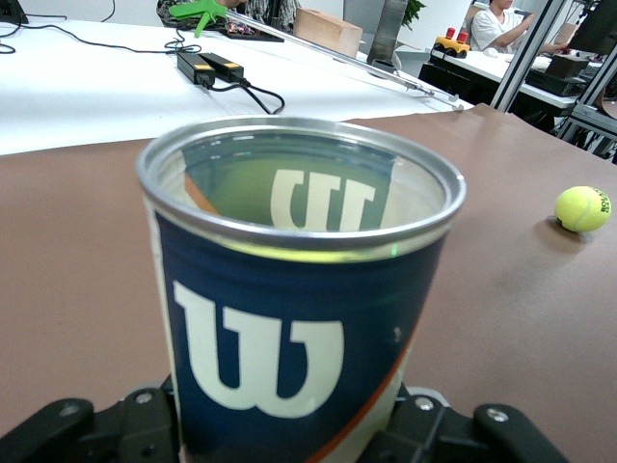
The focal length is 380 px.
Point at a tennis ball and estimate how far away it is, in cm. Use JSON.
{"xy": [581, 207], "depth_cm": 50.5}
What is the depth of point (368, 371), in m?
0.088
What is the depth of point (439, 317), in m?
0.347
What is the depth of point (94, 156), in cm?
43.7
